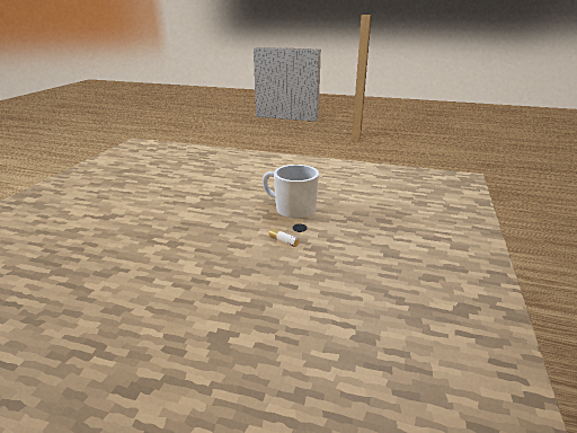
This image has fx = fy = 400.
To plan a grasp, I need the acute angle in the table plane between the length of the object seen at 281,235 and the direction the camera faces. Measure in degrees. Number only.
52
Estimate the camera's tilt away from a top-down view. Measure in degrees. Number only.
61
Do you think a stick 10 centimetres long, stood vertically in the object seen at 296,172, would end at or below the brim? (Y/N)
N
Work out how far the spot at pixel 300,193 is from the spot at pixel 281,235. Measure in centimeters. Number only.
9
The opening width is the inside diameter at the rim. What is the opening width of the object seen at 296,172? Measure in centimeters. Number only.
7
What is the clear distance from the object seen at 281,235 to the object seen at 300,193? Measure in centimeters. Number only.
6
